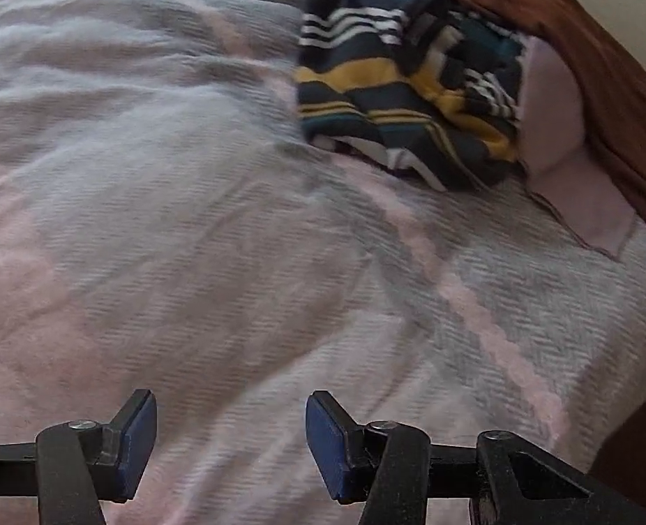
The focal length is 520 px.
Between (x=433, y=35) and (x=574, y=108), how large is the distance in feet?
0.576

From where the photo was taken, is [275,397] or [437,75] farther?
[437,75]

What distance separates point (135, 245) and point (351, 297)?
160mm

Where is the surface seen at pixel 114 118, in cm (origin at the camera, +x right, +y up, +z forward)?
(-17.4, 12.5, 40.5)

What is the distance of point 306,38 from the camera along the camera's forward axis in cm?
48.4

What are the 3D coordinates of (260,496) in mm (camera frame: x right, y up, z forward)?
(-35, -142, 293)

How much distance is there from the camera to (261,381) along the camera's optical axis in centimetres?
32.8

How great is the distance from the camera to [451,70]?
46.4cm

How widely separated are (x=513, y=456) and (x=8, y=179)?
41.5 cm

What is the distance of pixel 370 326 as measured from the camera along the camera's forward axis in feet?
1.188

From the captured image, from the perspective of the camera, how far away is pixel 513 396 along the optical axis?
377 mm

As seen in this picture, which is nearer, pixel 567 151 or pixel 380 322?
pixel 380 322

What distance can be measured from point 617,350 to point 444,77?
299 millimetres

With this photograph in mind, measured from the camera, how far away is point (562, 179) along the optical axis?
1.621 feet

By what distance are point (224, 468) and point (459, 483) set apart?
9.57 inches

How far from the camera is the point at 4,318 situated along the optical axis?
319mm

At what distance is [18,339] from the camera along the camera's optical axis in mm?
316

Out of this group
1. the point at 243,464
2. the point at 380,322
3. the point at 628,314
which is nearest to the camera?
the point at 243,464

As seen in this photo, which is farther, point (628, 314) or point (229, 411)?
point (628, 314)

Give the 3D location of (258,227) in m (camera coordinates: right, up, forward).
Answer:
(-0.048, 0.027, 0.388)

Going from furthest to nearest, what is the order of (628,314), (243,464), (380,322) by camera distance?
1. (628,314)
2. (380,322)
3. (243,464)

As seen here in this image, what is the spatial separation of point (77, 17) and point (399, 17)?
0.337 m

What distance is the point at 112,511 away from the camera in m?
0.279
